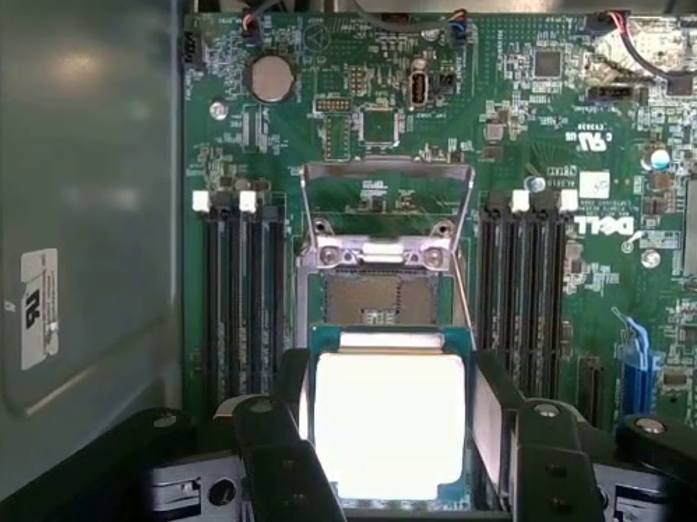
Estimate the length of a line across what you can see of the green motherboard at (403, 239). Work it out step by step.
True span ≈ 22.6 cm
Opposite edges: (185, 237), (691, 243)
Span in the image = √((691 - 185)² + (243 - 237)²) = 506 px
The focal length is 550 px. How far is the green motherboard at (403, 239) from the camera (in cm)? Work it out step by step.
Depth = focal length × true span / span in the image = 550 × 22.6 / 506 = 24.6 cm
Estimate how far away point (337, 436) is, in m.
0.136
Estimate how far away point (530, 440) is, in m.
0.093
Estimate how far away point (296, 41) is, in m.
0.245
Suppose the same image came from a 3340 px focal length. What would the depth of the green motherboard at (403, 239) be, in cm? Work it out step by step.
Depth = focal length × true span / span in the image = 3340 × 22.6 / 506 = 149.2 cm
